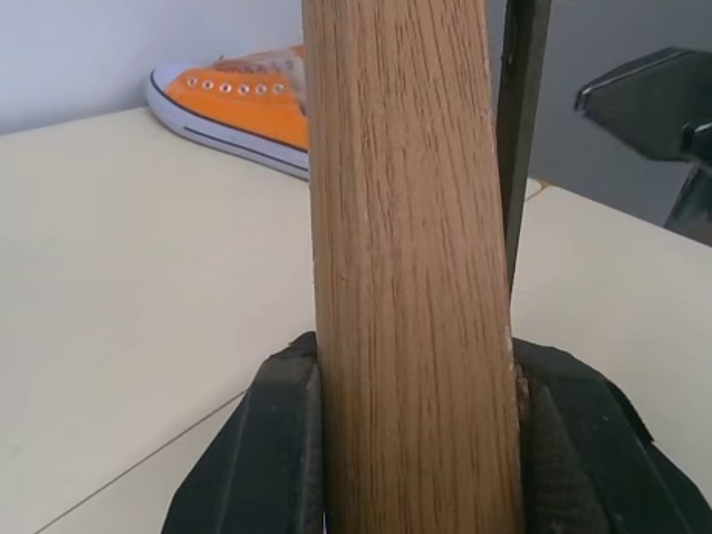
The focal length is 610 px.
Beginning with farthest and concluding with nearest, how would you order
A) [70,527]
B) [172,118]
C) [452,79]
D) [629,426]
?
1. [172,118]
2. [70,527]
3. [452,79]
4. [629,426]

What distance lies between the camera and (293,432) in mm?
69

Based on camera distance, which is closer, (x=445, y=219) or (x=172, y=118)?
(x=445, y=219)

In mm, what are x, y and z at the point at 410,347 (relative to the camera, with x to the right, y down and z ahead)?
(7, 10, 78)

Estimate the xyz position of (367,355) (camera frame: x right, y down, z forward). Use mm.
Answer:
(2, 11, 78)

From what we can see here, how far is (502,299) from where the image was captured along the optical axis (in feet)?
0.268

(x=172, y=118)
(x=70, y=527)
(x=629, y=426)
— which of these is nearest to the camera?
(x=629, y=426)

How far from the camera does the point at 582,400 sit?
0.072 meters

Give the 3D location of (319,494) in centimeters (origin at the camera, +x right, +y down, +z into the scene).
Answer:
(-0.5, 2.9, 7.6)

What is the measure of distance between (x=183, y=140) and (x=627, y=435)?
577mm

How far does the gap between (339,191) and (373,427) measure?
34mm

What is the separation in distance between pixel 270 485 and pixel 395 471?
19 mm

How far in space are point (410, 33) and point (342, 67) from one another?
0.011 metres

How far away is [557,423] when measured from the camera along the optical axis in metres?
0.069

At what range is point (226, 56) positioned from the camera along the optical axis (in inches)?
28.68

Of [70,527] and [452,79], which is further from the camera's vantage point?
[70,527]

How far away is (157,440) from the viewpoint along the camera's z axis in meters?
0.283

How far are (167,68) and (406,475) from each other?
25.27 inches

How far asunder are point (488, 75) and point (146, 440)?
249 millimetres

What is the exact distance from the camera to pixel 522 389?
80 millimetres

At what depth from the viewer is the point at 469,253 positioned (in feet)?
0.273

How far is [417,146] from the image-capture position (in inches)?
3.44

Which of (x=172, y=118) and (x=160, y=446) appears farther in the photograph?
(x=172, y=118)
